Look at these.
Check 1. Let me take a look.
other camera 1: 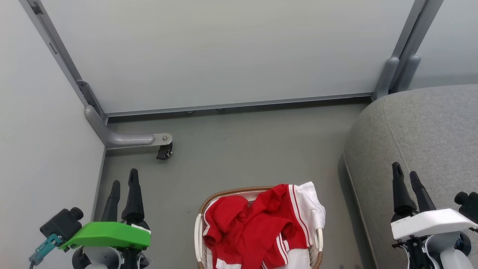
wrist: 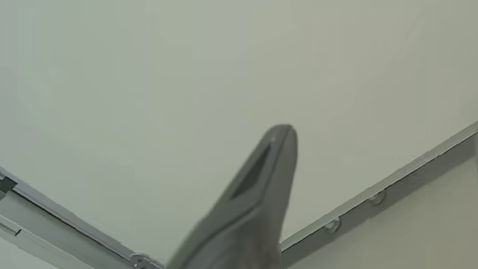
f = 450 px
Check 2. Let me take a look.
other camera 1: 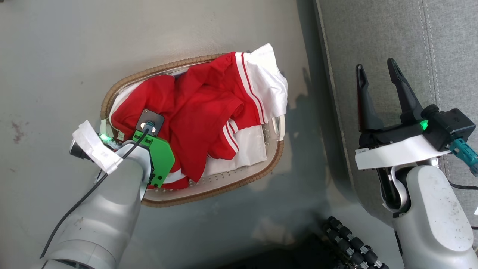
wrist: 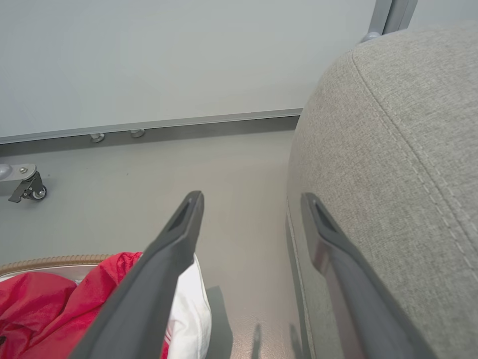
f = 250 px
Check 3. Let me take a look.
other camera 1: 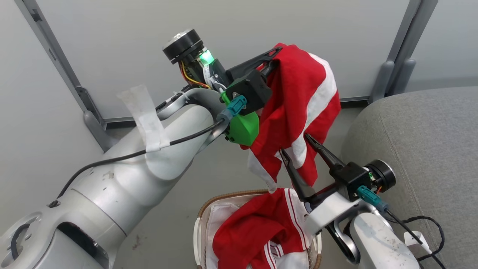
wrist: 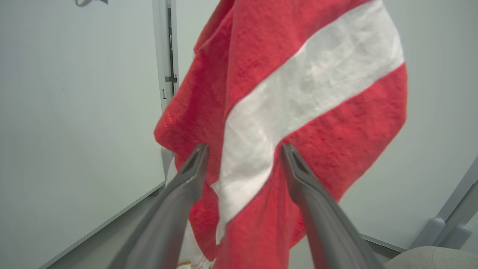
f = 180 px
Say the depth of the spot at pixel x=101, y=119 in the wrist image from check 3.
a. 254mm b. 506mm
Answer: b
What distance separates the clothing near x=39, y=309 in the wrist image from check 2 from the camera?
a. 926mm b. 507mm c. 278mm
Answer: c
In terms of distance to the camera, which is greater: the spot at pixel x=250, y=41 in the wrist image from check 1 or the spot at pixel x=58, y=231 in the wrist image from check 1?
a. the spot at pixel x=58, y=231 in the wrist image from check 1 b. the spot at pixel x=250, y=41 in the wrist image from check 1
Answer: a
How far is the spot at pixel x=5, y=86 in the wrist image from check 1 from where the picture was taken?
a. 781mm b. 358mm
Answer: a
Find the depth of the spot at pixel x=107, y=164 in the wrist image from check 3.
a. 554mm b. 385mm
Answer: a
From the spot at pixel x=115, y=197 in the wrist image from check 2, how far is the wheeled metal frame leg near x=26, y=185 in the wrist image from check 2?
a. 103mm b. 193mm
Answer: b
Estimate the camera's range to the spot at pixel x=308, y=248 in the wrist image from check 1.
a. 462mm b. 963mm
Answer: b
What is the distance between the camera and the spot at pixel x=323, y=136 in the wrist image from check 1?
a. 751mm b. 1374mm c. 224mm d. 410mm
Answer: a
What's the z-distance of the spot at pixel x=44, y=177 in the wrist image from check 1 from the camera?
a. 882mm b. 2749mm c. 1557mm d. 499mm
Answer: a
